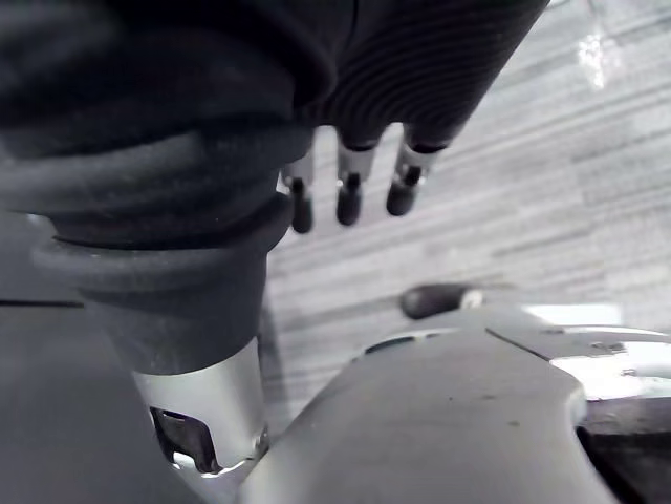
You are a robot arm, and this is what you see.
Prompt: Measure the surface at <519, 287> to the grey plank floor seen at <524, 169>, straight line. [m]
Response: 0.178 meters

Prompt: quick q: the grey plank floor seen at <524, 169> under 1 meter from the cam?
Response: Yes

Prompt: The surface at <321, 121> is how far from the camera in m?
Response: 0.088 meters

